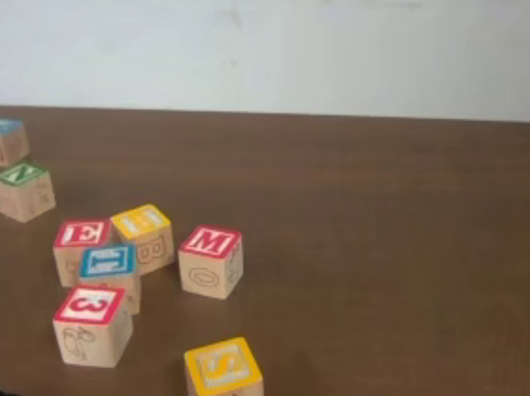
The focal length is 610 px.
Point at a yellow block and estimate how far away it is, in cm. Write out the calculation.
Location: (223, 366)
Endpoints: (190, 376), (253, 358)
Span in pixels = √((253 − 190)² + (376 − 358)²) = 66 px
True span ≈ 3.0 cm
Distance from the camera = focal length × true span / span in pixels = 610 × 3.0 / 66 = 27.7 cm
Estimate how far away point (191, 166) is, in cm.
52.6
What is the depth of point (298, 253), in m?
0.42
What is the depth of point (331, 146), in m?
0.56
